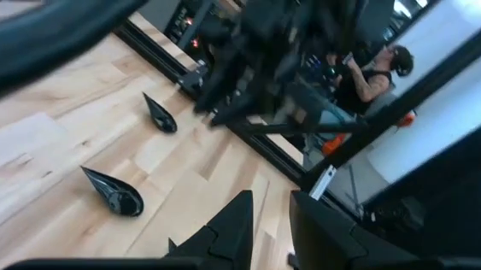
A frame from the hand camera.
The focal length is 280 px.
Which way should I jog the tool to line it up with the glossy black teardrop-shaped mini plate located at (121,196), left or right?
Left.
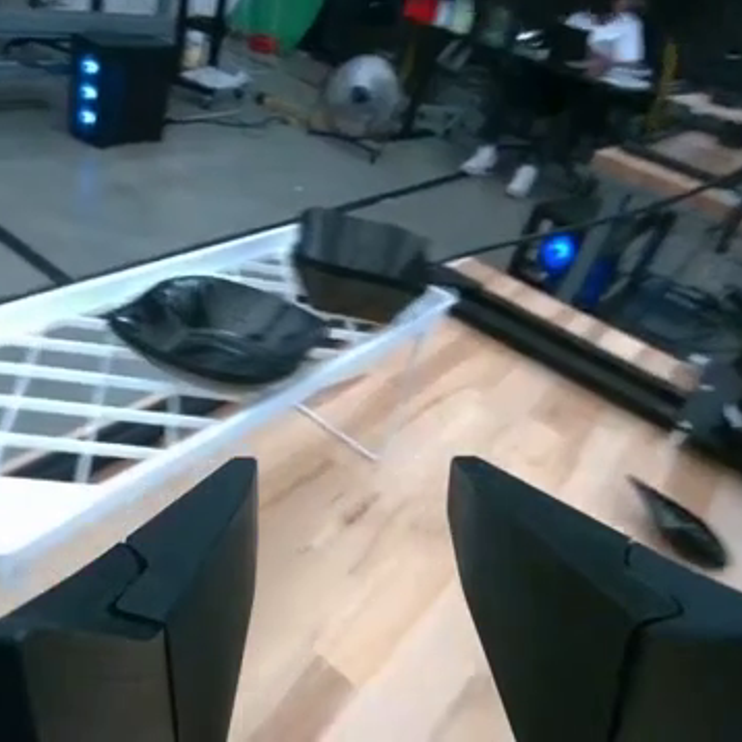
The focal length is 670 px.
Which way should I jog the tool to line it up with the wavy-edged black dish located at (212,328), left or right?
Left.
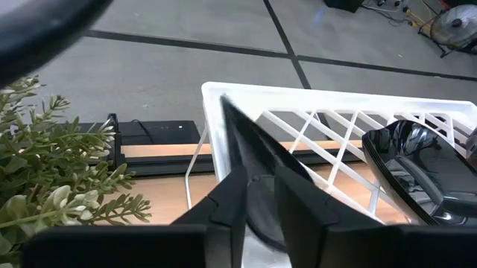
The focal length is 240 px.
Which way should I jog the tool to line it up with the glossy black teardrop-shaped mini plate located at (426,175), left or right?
Right.
